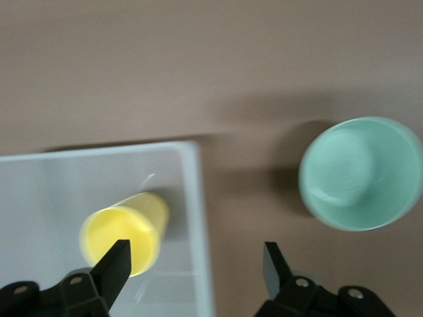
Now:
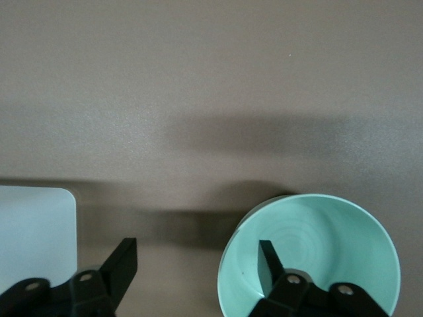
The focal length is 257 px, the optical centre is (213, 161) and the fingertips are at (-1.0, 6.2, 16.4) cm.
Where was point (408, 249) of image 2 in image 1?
out of view
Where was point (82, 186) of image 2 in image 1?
[200, 138]
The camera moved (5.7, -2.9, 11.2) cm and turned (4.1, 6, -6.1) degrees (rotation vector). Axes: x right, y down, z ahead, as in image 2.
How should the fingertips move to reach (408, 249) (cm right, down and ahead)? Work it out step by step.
Same point in image 1: out of view, so can't triangulate
Depth by eye ≈ 21.6 cm
Right of the camera ≈ 16.5 cm
Down from the camera ≈ 7.5 cm
From the fingertips = (right, down, depth) - fingertips = (16.5, 7.5, 21.6) - (-1.0, 6.2, 16.4) = (17.5, 1.3, 5.2) cm
Is that point where the fingertips would close? no
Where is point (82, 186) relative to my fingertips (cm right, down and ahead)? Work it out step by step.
Same point in image 1: (200, 138)
Lens distortion: small
Corrected for the turn = (200, 138) rotated by (-4.1, -6, 6.1) degrees = (174, 154)
Parallax in x = 174 - 82 = 92 px
Pixels from centre = 174 - 213 = -39 px
Depth = (focal length × move right - pixels from centre × move ahead) / parallax = (257 × 5.7 - (-39) × 11.2) / 92 = (1464.9 - (-436.8)) / 92 = 1901.7 / 92 = 20.7 cm
Right of the camera = (x - centre x) × depth / focal length = (82 - 213) × 20.7 / 257 = -10.6 cm
Down from the camera = (y - centre y) × depth / focal length = (186 - 161) × 20.7 / 257 = 2.0 cm
From the fingertips = (right, down, depth) - fingertips = (-10.6, 2.0, 20.7) - (-1.0, 6.2, 16.4) = (-9.6, -4.2, 4.3) cm
Is that point where the fingertips would close? no
